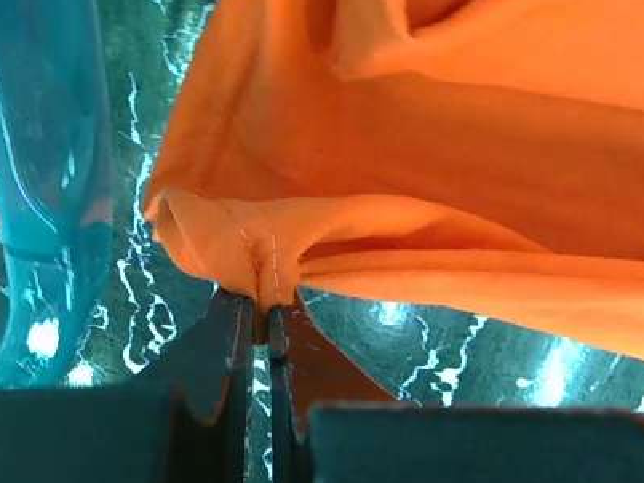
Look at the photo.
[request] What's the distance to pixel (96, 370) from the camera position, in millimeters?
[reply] Estimated at 278 millimeters.
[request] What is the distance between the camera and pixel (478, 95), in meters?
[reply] Close to 0.184 meters.
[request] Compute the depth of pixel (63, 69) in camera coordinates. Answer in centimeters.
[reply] Roughly 11.7 centimeters from the viewpoint.
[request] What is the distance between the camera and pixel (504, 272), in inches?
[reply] The camera is 7.2 inches from pixel (504, 272).
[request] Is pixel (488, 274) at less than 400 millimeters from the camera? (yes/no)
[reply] Yes
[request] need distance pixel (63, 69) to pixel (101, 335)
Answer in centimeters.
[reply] Somewhere around 17.0 centimeters.
